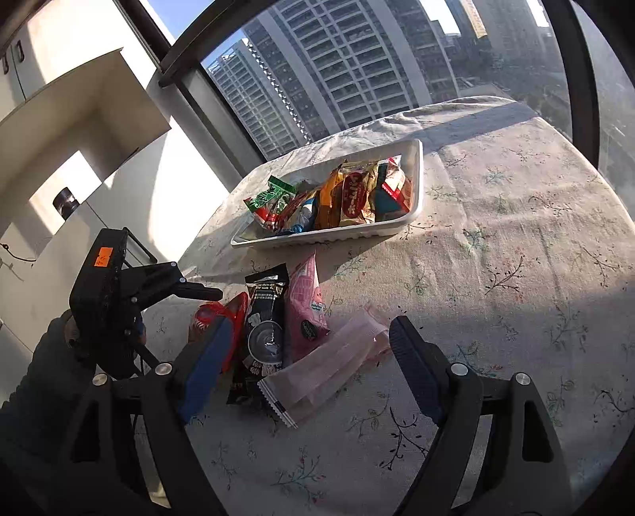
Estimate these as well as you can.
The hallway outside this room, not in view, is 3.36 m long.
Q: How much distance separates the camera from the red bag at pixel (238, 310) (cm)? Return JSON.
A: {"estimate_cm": 22.7}
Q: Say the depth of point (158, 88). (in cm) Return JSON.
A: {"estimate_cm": 55.6}
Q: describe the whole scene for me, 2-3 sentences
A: A table with a floral cloth stands by a curved run of windows, with tall buildings outside. A white tray of colorful snack packets sits on it, and more packets lie on the cloth between two dark gripper fingers. Another black gripper-like device is at the left, in front of white cabinets.
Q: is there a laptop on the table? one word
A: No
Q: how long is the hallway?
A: The hallway is 3.36 m long.
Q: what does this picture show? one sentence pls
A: It shows a gripper's view of packaged snacks on a cloth-covered table, some in a white tray and some loose, next to windows overlooking high-rise buildings.
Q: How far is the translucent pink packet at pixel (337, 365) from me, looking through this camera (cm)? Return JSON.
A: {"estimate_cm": 16.2}
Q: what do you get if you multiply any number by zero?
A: Any number multiplied by zero is zero.
